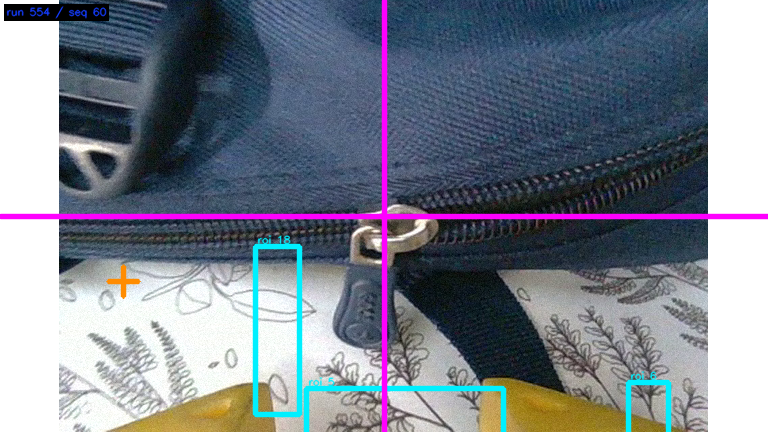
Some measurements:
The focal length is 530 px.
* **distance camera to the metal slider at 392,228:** 0.09 meters.
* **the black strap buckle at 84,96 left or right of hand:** Left.
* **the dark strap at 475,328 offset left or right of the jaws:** Right by 0.02 meters.
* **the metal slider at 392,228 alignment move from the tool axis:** Right by 0.00 meters, up by 0.03 meters.
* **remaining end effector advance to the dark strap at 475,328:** 0.03 meters.
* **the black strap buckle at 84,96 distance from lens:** 0.09 meters.
